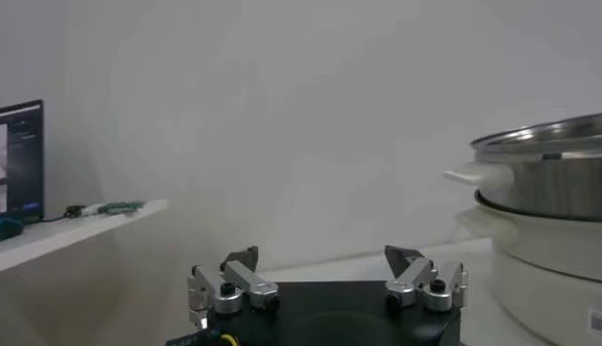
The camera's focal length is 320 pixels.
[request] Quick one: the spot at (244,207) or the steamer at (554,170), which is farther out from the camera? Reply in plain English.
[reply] The spot at (244,207), I'd say.
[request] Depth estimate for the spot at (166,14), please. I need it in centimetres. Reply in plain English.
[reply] Close to 69.1 cm.
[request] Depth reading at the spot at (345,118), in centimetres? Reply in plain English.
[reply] 66.2 cm, roughly.
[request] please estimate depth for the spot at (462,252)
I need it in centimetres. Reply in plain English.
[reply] I'd say 59.8 cm.
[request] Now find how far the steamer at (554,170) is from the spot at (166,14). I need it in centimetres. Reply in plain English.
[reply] That's roughly 74.7 cm.
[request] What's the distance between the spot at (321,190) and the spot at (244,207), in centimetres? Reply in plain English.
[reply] They're about 17.8 cm apart.
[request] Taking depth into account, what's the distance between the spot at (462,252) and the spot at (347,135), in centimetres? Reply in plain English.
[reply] Looks like 32.2 cm.
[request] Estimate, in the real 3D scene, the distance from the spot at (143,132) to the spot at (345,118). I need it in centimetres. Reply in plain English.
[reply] Best guess: 45.5 cm.
